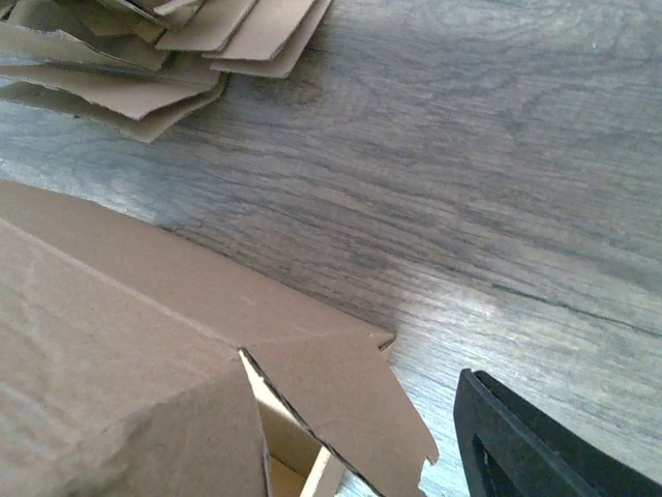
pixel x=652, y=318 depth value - 0.164 metres
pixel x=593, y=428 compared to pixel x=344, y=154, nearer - pixel x=593, y=428
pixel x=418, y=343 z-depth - 0.200 metres
